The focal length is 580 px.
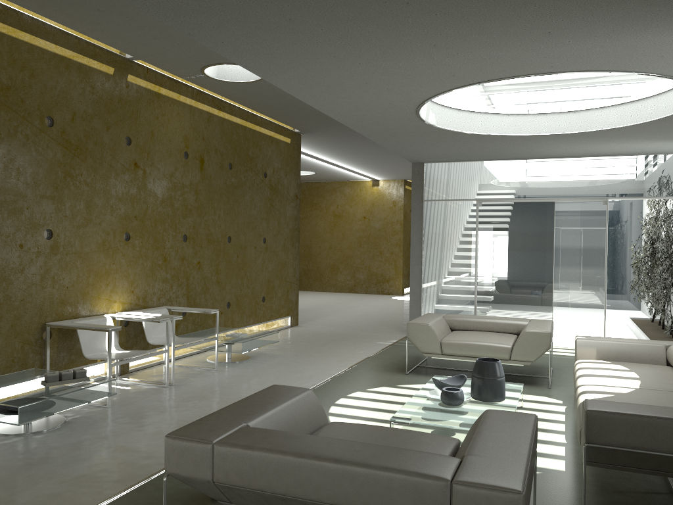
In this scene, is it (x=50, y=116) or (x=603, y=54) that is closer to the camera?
(x=603, y=54)

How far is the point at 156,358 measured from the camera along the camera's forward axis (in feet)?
21.8

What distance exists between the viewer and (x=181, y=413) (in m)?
4.75

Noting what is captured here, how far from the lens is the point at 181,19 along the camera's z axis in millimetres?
3413

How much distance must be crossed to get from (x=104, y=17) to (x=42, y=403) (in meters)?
3.18

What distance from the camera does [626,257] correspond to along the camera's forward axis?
44.3 ft

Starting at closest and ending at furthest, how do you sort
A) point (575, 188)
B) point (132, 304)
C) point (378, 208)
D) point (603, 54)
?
point (603, 54), point (132, 304), point (575, 188), point (378, 208)

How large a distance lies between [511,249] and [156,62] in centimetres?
542

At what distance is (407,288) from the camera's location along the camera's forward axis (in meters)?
17.1

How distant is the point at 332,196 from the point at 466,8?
14.1 meters

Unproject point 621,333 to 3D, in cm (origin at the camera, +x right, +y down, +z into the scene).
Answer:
(478, 135, 979)

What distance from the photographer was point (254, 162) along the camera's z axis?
856cm

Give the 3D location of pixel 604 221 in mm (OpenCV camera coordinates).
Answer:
(3711, -433, 8076)

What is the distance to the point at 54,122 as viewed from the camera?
522 centimetres

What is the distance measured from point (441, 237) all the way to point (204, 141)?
151 inches

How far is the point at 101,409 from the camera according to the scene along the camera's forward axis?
15.8 ft

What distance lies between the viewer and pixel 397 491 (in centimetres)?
211

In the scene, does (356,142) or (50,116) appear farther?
(356,142)

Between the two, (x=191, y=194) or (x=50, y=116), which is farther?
(x=191, y=194)

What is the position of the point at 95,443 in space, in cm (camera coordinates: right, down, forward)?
(-166, 132, 402)

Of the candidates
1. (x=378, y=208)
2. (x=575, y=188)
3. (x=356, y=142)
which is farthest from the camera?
(x=378, y=208)

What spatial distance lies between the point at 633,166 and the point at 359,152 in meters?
5.37

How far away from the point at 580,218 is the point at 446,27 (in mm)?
5523
